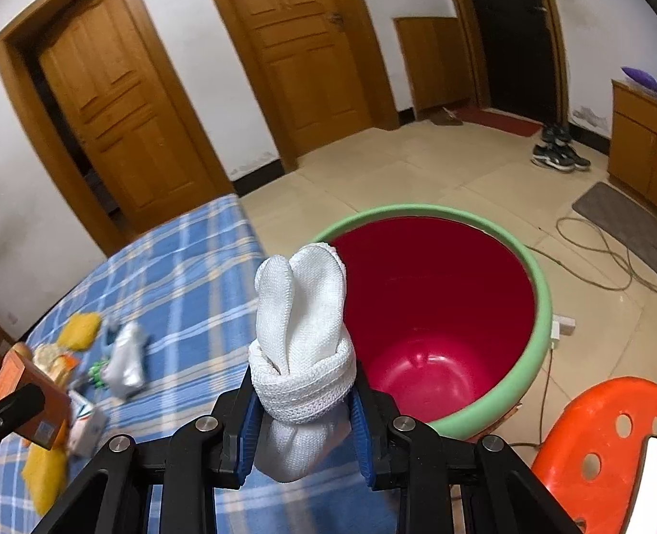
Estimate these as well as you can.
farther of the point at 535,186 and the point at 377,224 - The point at 535,186.
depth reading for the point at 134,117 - 1.46 m.
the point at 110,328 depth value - 0.26 m.
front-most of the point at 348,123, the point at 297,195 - The point at 297,195.
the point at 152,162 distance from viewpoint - 1.70 m.
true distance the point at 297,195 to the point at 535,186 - 1.27 m.
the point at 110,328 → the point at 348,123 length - 2.26 m.
